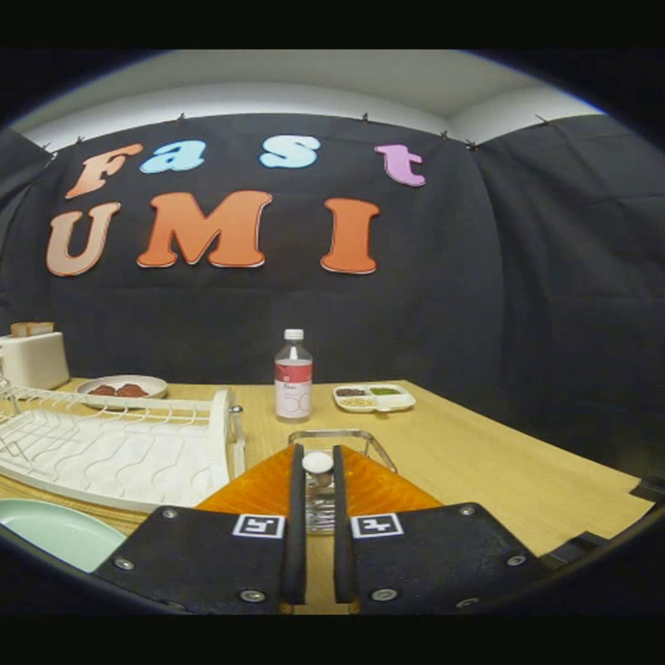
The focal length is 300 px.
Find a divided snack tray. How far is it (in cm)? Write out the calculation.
Position in the image: (373, 397)
Edge pixels: (333, 399), (415, 399)
Size in pixels = 415 - 333 = 82 px
Physical size ~ 16.7 cm
Depth = focal length * physical size / size in pixels = 300 * 16.7 / 82 = 61.1 cm
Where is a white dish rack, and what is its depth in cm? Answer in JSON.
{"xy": [98, 448], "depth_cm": 30.3}
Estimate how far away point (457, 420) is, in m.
0.48
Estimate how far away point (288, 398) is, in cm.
47.8
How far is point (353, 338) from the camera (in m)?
0.78
